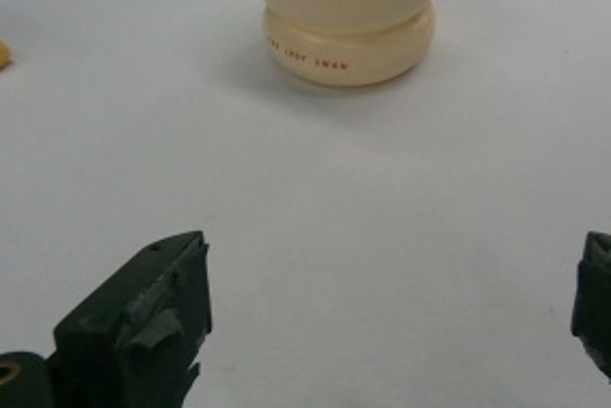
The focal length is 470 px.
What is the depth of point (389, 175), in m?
0.23
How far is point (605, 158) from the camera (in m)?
0.23
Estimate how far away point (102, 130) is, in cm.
25.6
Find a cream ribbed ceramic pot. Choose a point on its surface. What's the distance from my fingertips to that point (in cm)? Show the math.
Where the fingertips would meet: at (383, 264), depth ≈ 11.2 cm
Cream ribbed ceramic pot: at (348, 26), depth ≈ 23.5 cm
Forward = object depth - fingertip depth = 23.5 - 11.2 = 12.3 cm
Right of the fingertips ≈ -0.8 cm
Down from the fingertips ≈ -11.2 cm
Straight-line distance = √(forward² + right² + down²) = √(12.3² + (-0.8)² + (-11.2)²) = 16.7 cm
